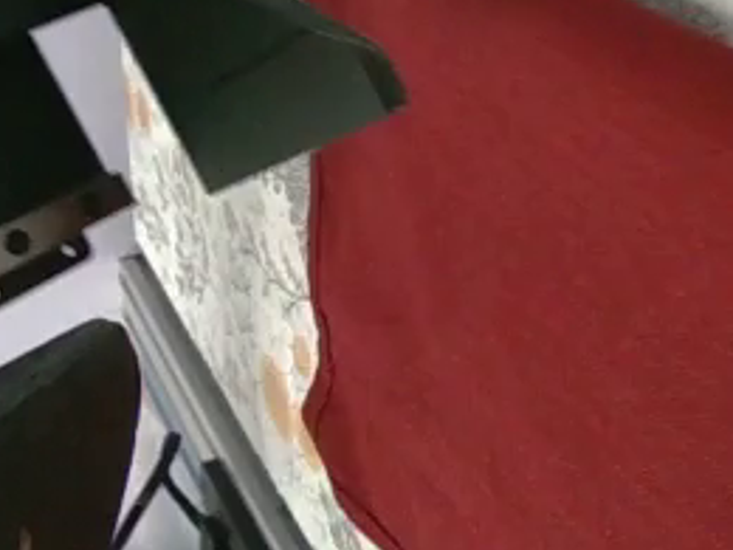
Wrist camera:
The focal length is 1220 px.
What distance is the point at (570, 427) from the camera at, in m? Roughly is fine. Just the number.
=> 0.32
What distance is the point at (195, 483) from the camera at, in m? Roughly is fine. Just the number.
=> 0.73
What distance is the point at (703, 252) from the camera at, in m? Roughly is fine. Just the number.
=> 0.25
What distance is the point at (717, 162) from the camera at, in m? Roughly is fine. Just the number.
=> 0.23
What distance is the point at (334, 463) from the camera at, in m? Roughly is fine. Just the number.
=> 0.49
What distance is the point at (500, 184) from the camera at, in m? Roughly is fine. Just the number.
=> 0.31
